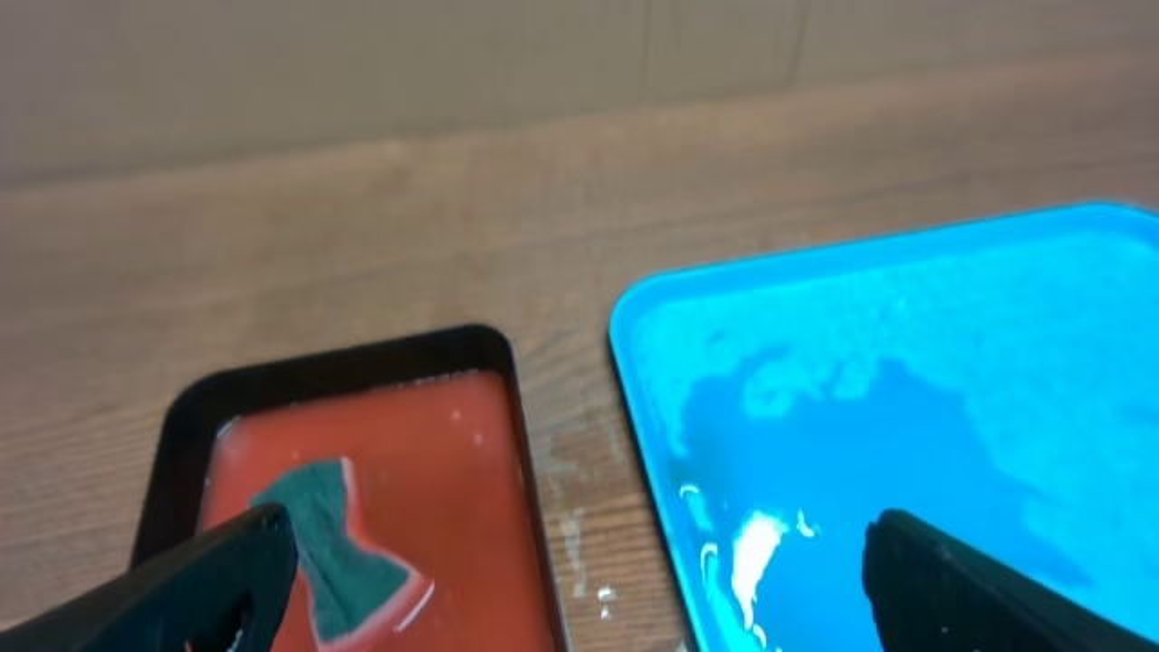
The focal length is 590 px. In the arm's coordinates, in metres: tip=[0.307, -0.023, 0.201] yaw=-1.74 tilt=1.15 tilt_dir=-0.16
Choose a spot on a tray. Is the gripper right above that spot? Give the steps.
Tray: at (1015, 363)
Spot straight below the gripper: below the image
Gap right in the image ≈ 0.260 m
Gap up in the image ≈ 0.178 m
Image right, in the arm's axes = (cos(yaw), sin(yaw)) = (cos(-1.74), sin(-1.74)) = (-0.168, -0.986)
Image up, in the arm's axes = (-sin(yaw), cos(yaw)) = (0.986, -0.168)
Move = gap right * image right + gap up * image up = 0.260 * (-0.168, -0.986) + 0.178 * (0.986, -0.168) = (0.132, -0.286) m
New position = tip + move = (0.307, -0.023) + (0.132, -0.286) = (0.439, -0.309) m
Distance to move = sqrt(0.132^2 + (-0.286)^2) = 0.315 m
Lined up (within 0.02 m)? 0.315 >= 0.02, so no
